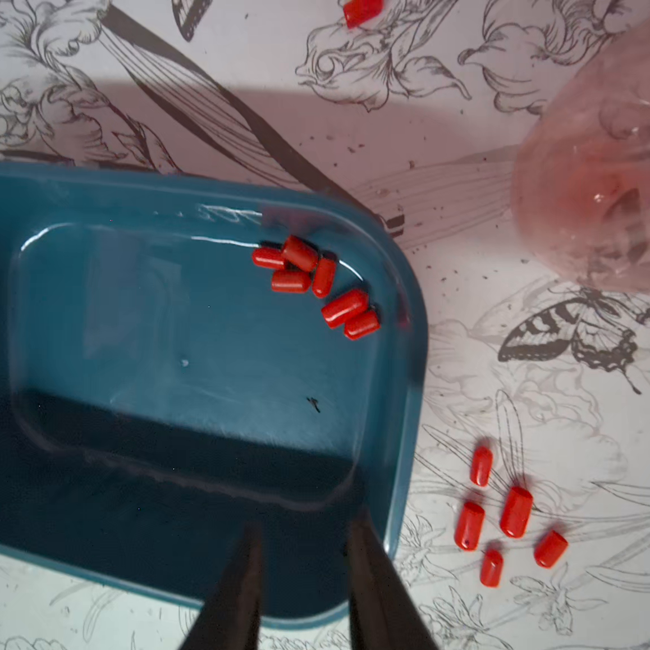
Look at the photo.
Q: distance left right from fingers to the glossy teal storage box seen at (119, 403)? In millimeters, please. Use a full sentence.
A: Measured left/right from the fingertips, the glossy teal storage box seen at (119, 403) sits 114mm left.
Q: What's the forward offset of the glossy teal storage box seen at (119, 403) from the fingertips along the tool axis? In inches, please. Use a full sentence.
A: The forward offset of the glossy teal storage box seen at (119, 403) from the gripper's fingertips along the approach axis is 4.8in.
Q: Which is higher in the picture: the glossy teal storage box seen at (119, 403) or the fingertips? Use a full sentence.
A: In the picture, the glossy teal storage box seen at (119, 403) appears higher than the fingertips.
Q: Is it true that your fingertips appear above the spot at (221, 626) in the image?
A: Yes.
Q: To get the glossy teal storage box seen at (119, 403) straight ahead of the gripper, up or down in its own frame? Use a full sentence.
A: In the gripper frame, pointing straight at the glossy teal storage box seen at (119, 403) requires the gripper to move down.
